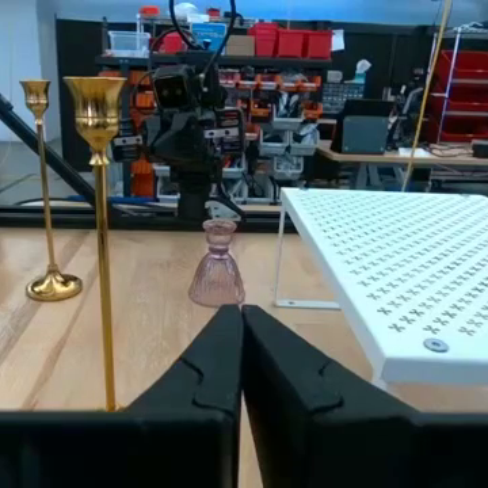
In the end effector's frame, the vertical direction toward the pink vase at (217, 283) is down.
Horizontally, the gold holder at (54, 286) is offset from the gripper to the left.
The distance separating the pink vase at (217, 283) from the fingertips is 40 centimetres.
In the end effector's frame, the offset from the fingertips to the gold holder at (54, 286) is 18 centimetres to the left, 17 centimetres down and 37 centimetres forward.
